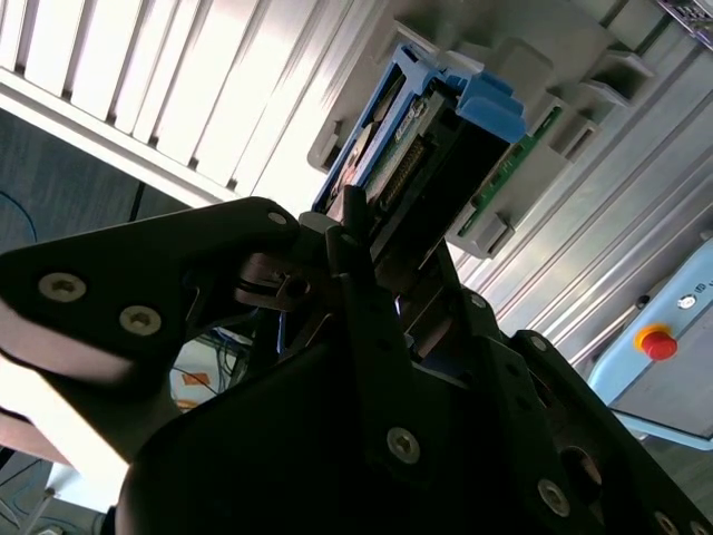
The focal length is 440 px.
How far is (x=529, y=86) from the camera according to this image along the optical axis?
23.6 cm

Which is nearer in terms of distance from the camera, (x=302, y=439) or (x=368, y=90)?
(x=302, y=439)

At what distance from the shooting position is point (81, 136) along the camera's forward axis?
40.1 cm

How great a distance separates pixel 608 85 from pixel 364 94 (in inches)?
7.73

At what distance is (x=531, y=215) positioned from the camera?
16.89 inches

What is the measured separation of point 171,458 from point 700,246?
493 mm

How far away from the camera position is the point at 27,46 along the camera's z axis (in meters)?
0.365

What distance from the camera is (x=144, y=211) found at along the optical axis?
1.331m

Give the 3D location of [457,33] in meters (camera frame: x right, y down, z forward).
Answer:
(0.081, -0.183, 0.347)

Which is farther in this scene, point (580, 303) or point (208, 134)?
point (580, 303)

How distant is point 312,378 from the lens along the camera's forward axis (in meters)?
0.079

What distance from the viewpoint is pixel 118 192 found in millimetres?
1310

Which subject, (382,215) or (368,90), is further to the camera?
(368,90)

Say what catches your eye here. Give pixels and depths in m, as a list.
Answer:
- red stop button (657, 344): 0.434 m
- disk (429, 134): 0.126 m

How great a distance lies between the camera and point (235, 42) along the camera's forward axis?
0.360 meters

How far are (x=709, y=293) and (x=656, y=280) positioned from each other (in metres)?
0.046

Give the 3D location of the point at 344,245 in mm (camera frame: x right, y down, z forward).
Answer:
(-3, -5, 112)

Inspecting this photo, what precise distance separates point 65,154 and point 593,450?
1.504m
